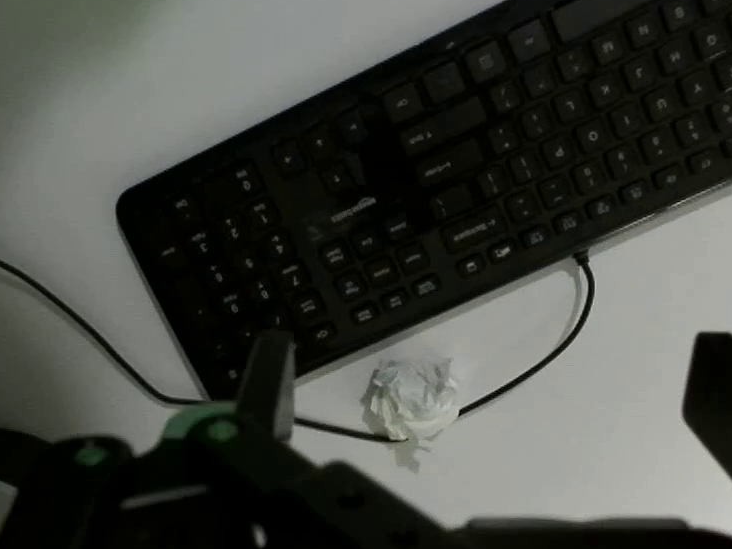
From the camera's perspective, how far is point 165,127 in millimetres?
404

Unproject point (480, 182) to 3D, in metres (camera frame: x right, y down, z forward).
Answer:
(0.061, -0.049, 0.393)

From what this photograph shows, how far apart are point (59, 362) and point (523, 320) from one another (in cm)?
28.0

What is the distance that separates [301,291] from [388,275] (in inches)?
1.96

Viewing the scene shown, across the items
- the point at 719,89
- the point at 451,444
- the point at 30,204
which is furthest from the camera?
the point at 451,444

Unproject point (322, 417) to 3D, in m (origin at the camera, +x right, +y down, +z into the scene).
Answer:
(-0.027, 0.089, 0.451)

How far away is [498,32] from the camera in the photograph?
0.384 m

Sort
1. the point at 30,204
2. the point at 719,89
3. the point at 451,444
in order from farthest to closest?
the point at 451,444
the point at 30,204
the point at 719,89

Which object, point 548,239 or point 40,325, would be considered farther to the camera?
point 40,325

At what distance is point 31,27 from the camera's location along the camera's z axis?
0.391m

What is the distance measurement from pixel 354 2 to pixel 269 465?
13.02 inches

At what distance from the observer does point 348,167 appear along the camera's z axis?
0.396 m

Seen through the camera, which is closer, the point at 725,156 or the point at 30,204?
the point at 725,156

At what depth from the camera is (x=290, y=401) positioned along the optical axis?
5.90 inches

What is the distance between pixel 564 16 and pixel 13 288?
342mm

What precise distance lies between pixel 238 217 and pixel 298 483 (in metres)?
0.320

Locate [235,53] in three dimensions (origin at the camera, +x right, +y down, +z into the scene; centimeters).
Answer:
(-7.0, -11.9, 39.4)

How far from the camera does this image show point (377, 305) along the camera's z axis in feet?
1.345

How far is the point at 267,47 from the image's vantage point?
39.3 centimetres

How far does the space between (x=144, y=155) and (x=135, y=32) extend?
6.5 cm

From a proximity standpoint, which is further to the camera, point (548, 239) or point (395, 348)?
point (395, 348)

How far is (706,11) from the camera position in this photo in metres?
0.375

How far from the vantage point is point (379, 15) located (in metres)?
0.389
